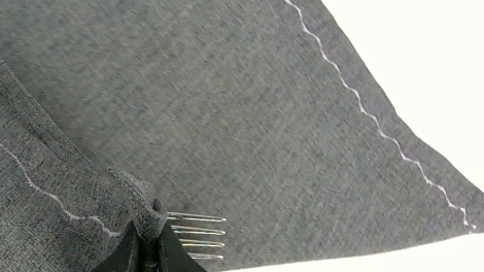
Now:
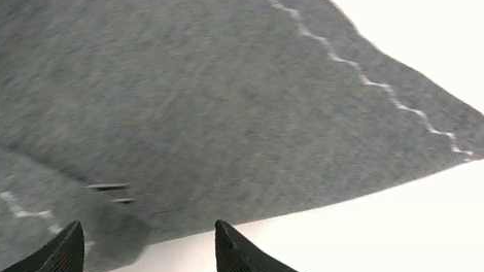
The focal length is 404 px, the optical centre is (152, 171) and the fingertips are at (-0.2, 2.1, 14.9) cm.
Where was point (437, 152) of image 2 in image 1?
[451, 222]
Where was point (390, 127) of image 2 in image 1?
[419, 197]
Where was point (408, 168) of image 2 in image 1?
[428, 233]
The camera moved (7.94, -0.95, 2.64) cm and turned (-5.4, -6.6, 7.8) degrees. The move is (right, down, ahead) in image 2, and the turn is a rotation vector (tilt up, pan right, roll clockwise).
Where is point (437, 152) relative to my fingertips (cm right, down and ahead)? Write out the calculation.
Match in image 1: (451, 222)
Lens distortion: small
Without the rotation = (451, 222) rotated by (5.4, 6.6, -7.8) degrees = (531, 139)
Parallax in x = 531 − 437 = 94 px
Pixels from centre = 531 − 152 = 379 px
Depth = (focal length × move right − pixels from centre × move ahead) ÷ parallax = (404 × 7.94 − 379 × 2.64) ÷ 94 = (3207.76 − 1000.56) ÷ 94 = 2207.2 ÷ 94 = 23.5 cm
Right of the camera ≈ 16.8 cm
Down from the camera ≈ -1.1 cm
Offset = (right, down, depth) − fingertips = (16.8, -1.1, 23.5) − (-0.2, 2.1, 14.9) = (17.0, -3.2, 8.6) cm
Would closing now pinch that exact spot? no
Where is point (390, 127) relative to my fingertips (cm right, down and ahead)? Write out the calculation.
Match in image 1: (419, 197)
Lens distortion: small
Without the rotation = (419, 197) rotated by (5.4, 6.6, -7.8) degrees = (491, 116)
Parallax in x = 491 − 390 = 101 px
Pixels from centre = 491 − 152 = 339 px
Depth = (focal length × move right − pixels from centre × move ahead) ÷ parallax = (404 × 7.94 − 339 × 2.64) ÷ 101 = (3207.76 − 894.96) ÷ 101 = 2312.8 ÷ 101 = 22.9 cm
Right of the camera = (x − centre x) × depth ÷ focal length = (390 − 152) × 22.9 ÷ 404 = 13.5 cm
Down from the camera = (y − centre y) × depth ÷ focal length = (127 − 171) × 22.9 ÷ 404 = -2.5 cm
Offset = (right, down, depth) − fingertips = (13.5, -2.5, 22.9) − (-0.2, 2.1, 14.9) = (13.7, -4.6, 8.0) cm
Would closing now pinch that exact spot? no
